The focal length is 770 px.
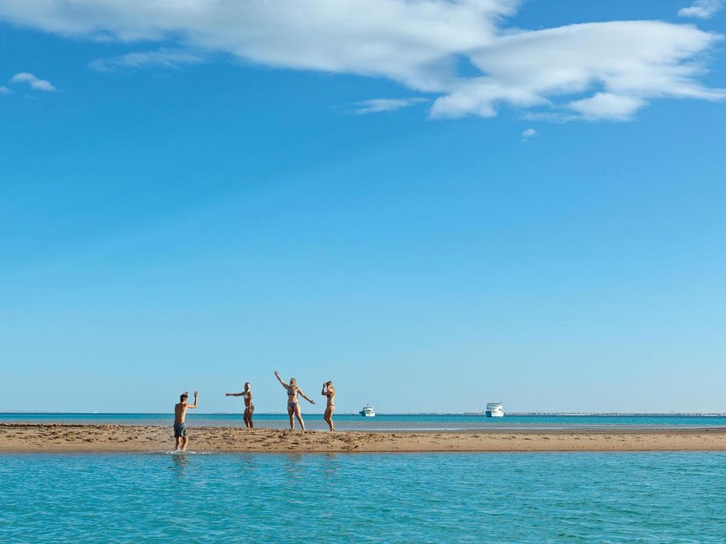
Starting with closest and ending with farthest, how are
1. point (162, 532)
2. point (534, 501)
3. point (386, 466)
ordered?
point (162, 532) < point (534, 501) < point (386, 466)

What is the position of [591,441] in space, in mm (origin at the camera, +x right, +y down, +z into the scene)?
(12227, 9064, 40975)

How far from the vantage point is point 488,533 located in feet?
53.4

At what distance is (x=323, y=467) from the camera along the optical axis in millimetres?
27074

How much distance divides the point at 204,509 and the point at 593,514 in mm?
9491

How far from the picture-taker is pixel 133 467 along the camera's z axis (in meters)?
26.9

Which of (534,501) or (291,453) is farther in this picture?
(291,453)

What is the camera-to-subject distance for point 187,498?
66.2ft

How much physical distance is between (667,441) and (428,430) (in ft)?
48.1

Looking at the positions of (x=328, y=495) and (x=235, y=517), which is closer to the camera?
(x=235, y=517)

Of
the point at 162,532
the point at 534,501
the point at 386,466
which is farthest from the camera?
the point at 386,466

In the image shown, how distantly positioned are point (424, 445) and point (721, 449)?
15.7m

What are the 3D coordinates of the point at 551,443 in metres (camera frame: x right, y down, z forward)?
(9.46, 8.66, 38.54)

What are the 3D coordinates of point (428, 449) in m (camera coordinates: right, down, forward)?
(2.98, 8.07, 34.69)

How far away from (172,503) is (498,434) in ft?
91.2

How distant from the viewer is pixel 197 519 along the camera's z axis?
17.5 m

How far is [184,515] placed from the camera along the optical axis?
17.9 metres

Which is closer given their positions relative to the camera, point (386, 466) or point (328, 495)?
point (328, 495)

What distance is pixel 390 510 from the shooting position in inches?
747

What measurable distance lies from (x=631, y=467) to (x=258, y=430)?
1730 cm

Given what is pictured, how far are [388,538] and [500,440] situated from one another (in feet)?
80.5

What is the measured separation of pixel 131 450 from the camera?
32.6 m

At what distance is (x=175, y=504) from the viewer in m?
19.2
